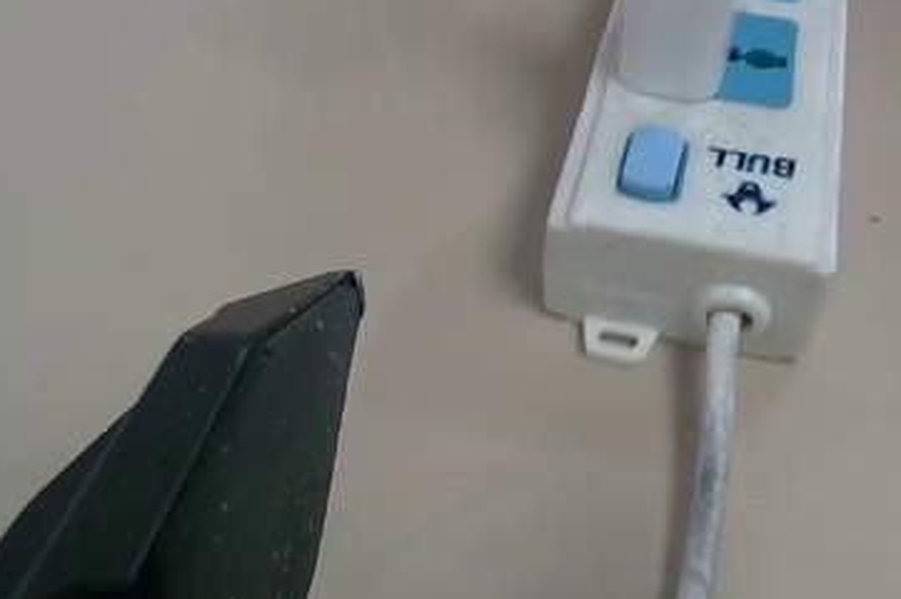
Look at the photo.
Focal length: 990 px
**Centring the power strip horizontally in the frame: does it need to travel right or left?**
left

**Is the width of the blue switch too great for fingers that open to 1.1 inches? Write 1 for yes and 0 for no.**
0

